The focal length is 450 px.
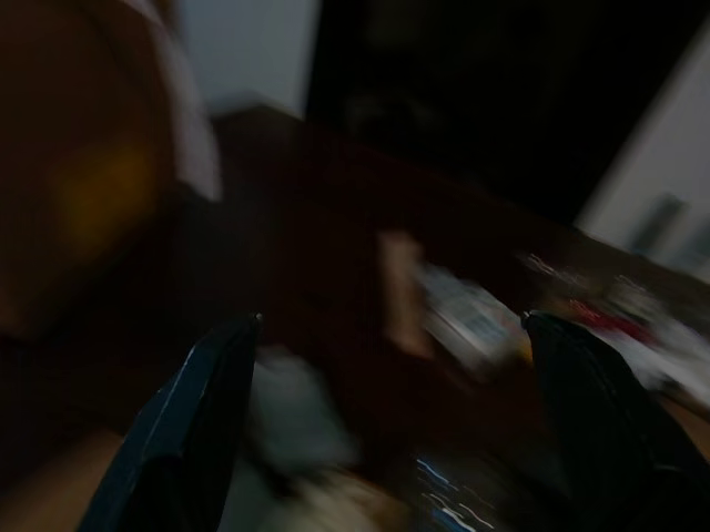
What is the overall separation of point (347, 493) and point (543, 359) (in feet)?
0.678

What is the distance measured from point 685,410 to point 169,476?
0.478 metres

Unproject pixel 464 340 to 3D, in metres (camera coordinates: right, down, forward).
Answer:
(0.098, 0.074, 0.411)

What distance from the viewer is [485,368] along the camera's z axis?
1.288 feet

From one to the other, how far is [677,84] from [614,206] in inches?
8.96

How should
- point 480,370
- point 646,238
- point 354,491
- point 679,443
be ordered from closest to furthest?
point 679,443 < point 354,491 < point 480,370 < point 646,238

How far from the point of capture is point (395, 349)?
0.391 meters

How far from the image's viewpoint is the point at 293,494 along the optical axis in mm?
259

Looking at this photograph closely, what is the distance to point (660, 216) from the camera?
0.804 meters

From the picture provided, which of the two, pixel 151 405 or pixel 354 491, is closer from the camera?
pixel 151 405

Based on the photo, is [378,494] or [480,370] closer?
[378,494]

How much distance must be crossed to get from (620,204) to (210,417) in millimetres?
916

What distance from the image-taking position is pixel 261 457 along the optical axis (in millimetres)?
276

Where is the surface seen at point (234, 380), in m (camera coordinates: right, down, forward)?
(-0.024, 0.024, 0.090)

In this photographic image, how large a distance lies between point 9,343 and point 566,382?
35.8cm

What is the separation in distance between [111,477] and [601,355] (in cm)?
8.5

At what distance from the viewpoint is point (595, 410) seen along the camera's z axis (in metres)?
0.079

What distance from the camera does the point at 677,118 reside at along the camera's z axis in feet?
2.579

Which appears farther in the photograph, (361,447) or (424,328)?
(424,328)

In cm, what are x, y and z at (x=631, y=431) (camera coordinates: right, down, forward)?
(4.2, 2.6, 6.9)

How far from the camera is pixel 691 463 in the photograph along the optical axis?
64 millimetres

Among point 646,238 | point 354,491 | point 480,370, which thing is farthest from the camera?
point 646,238

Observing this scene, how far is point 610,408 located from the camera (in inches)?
2.93
